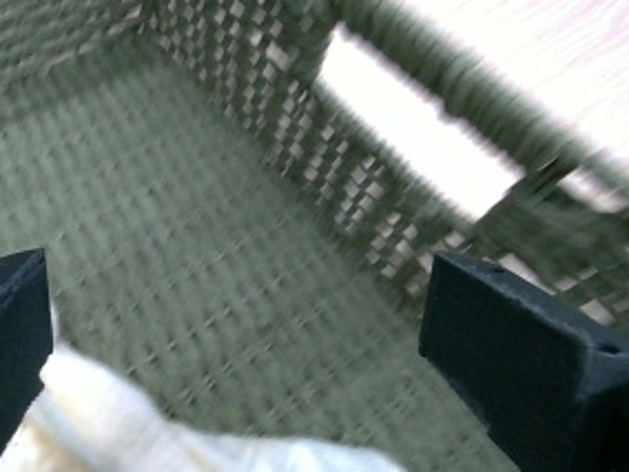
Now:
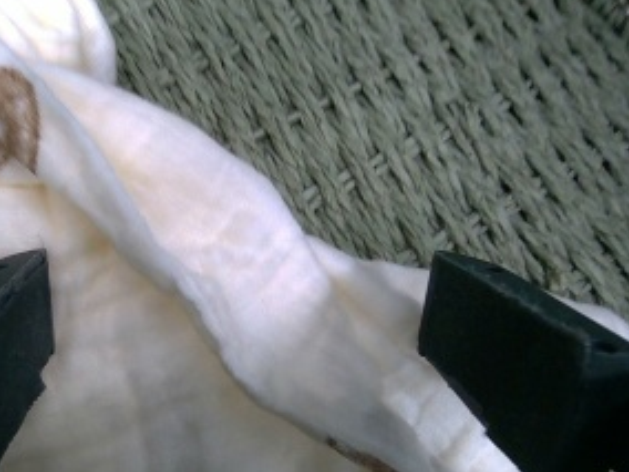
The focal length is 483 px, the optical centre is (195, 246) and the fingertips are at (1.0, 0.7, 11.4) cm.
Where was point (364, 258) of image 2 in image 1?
[222, 433]
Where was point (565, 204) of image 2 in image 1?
[344, 383]
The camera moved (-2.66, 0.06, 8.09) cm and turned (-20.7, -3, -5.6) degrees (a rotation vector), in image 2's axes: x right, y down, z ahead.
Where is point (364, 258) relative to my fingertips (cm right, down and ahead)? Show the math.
In image 1: (222, 433)
Lens distortion: small
Without the rotation = (222, 433) rotated by (20.7, 3, 5.6) degrees = (236, 253)
Disparity in x = 236 - 364 = -128 px
Pixels from centre = 236 - 195 = 41 px
Depth = (focal length * move right - pixels from centre * move ahead) / disparity = (483 * (-2.66) - 41 * 8.09) / (-128) = (-1284.78 - 331.69) / (-128) = -1616.47 / (-128) = 12.6 cm
Right of the camera = (x - centre x) * depth / focal length = (364 - 195) * 12.6 / 483 = 4.4 cm
Down from the camera = (y - centre y) * depth / focal length = (258 - 246) * 12.6 / 483 = 0.3 cm
Offset = (right, down, depth) - fingertips = (4.4, 0.3, 12.6) - (1.0, 0.7, 11.4) = (3.4, -0.4, 1.2) cm
Between the fingers? maybe
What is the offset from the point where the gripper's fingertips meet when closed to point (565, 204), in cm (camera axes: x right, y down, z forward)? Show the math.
In image 1: (344, 383)
Lens distortion: small
Without the rotation = (344, 383) rotated by (20.7, 3, 5.6) degrees = (360, 221)
Disparity in x = 360 - 565 = -205 px
Pixels from centre = 360 - 195 = 165 px
Depth = (focal length * move right - pixels from centre * move ahead) / disparity = (483 * (-2.66) - 165 * 8.09) / (-205) = (-1284.78 - 1334.85) / (-205) = -2619.63 / (-205) = 12.8 cm
Right of the camera ≈ 10.0 cm
Down from the camera ≈ -1.1 cm
Offset = (right, down, depth) - fingertips = (10.0, -1.1, 12.8) - (1.0, 0.7, 11.4) = (9.0, -1.8, 1.4) cm
Between the fingers? no
